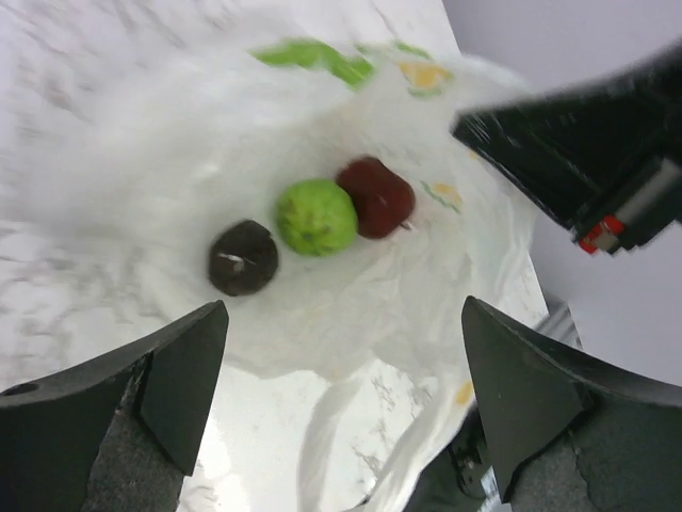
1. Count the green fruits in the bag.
One green fruit
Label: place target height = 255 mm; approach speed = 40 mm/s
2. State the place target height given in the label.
The place target height is 255 mm.
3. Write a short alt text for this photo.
Pieces of fruit sit in an open white plastic bag on a marbled surface, with dark gripper parts around the edges.
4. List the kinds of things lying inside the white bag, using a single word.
Fruit
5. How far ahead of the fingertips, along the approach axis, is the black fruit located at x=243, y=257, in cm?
12.9
